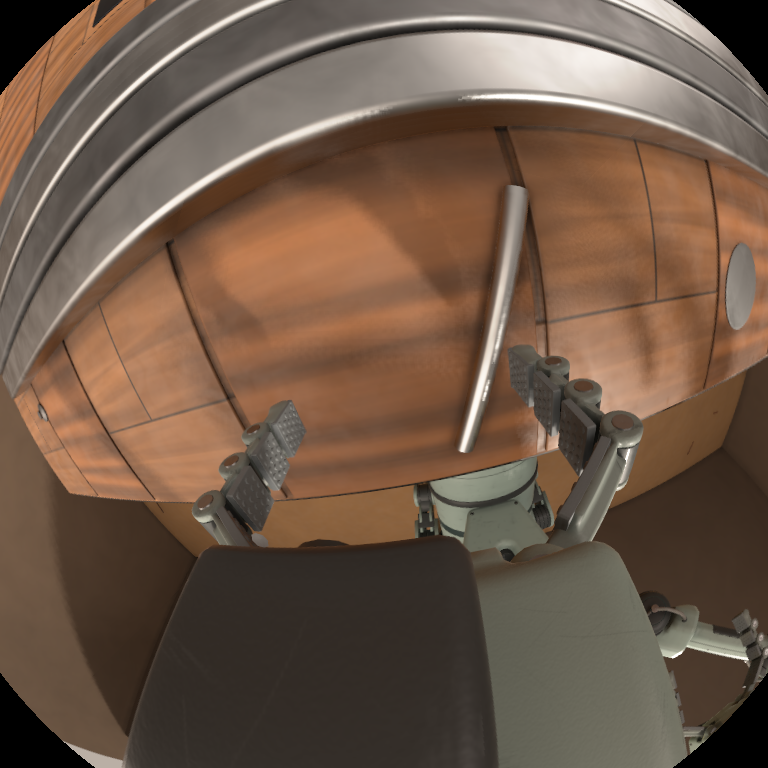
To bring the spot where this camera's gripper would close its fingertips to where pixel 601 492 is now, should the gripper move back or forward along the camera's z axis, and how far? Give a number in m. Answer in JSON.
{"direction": "back", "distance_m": 0.093}

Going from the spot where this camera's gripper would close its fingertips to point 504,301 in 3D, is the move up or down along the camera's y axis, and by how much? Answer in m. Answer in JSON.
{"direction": "up", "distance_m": 0.052}

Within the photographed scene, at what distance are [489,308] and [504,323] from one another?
0.50 inches

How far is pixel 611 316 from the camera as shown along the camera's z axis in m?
0.16

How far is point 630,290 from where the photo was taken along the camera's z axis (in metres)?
0.15

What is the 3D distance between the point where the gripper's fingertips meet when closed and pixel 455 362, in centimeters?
5.5

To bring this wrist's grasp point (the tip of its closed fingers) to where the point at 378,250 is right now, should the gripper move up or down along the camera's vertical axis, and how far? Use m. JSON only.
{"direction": "up", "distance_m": 0.082}

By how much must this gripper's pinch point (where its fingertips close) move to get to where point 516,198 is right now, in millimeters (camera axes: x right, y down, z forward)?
(65, -107, -23)

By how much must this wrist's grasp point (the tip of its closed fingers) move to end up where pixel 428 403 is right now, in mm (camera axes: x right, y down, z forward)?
(22, 9, 50)

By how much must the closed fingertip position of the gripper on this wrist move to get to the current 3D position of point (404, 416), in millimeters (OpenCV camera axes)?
(6, 19, 55)

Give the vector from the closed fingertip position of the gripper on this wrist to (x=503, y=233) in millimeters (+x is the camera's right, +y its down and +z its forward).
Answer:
(59, -89, -11)

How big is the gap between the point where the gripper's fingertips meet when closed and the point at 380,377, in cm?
4.5

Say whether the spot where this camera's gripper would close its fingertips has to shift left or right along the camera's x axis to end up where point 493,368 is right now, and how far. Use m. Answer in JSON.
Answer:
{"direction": "right", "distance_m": 0.060}

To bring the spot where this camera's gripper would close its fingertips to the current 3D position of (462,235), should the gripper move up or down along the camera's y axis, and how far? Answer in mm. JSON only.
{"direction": "up", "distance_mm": 91}

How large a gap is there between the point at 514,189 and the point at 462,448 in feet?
0.57

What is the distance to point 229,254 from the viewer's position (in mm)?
156

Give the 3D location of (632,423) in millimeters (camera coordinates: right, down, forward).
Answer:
(74, 12, 63)

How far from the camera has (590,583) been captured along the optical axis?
0.086ft

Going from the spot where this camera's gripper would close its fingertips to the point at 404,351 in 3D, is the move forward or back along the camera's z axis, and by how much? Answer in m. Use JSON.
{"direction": "forward", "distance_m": 0.034}
